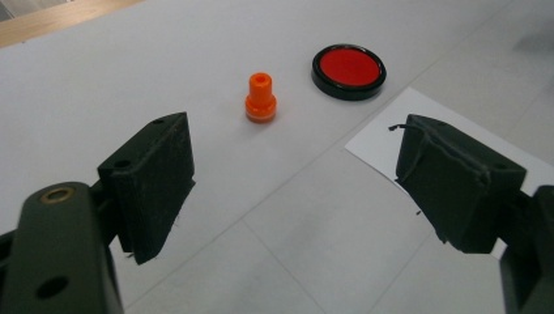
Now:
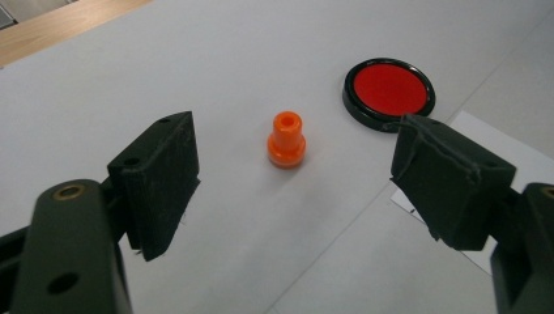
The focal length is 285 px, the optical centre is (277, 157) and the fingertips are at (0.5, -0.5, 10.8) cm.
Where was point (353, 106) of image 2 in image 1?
[319, 80]
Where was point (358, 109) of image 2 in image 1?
[323, 82]
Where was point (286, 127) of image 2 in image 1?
[259, 83]
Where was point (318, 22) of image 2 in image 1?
[295, 17]
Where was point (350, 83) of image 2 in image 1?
[317, 62]
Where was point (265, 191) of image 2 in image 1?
[242, 139]
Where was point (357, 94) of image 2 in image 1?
[323, 71]
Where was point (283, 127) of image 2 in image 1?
[257, 83]
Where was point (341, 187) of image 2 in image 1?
[304, 138]
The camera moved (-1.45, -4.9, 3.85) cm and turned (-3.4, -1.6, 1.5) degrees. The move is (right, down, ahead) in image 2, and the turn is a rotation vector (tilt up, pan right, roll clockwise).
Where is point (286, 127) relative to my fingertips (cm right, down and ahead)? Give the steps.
Match in image 1: (259, 83)
Lens distortion: small
With the camera's turn undone = (259, 83) rotated by (3.4, 1.6, -1.5) degrees = (265, 65)
Disparity in y = 65 - 127 = -62 px
Pixels from centre = 65 - 157 = -92 px
Depth = (focal length · move down - pixels from centre · move ahead) / disparity = (285 · (-4.9) - (-92) · 3.85) / (-62) = (-1396.5 - (-354.2)) / (-62) = -1042.3 / (-62) = 16.8 cm
Right of the camera = (x - centre x) · depth / focal length = (286 - 277) · 16.8 / 285 = 0.5 cm
Down from the camera = (y - centre y) · depth / focal length = (127 - 157) · 16.8 / 285 = -1.8 cm
From the fingertips = (right, down, depth) - fingertips = (0.5, -1.8, 16.8) - (0.5, -0.5, 10.8) = (0.0, -1.3, 6.0) cm
Between the fingers? no
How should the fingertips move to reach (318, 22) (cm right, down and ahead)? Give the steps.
Match in image 1: (295, 17)
Lens distortion: small
With the camera's turn undone = (295, 17) rotated by (3.4, 1.6, -1.5) degrees = (300, -6)
Disparity in y = -6 - 22 = -28 px
Pixels from centre = -6 - 157 = -163 px
Depth = (focal length · move down - pixels from centre · move ahead) / disparity = (285 · (-4.9) - (-163) · 3.85) / (-28) = (-1396.5 - (-627.55)) / (-28) = -768.95 / (-28) = 27.5 cm
Right of the camera = (x - centre x) · depth / focal length = (318 - 277) · 27.5 / 285 = 4.0 cm
Down from the camera = (y - centre y) · depth / focal length = (22 - 157) · 27.5 / 285 = -13.0 cm
From the fingertips = (right, down, depth) - fingertips = (4.0, -13.0, 27.5) - (0.5, -0.5, 10.8) = (3.5, -12.5, 16.7) cm
Between the fingers? no
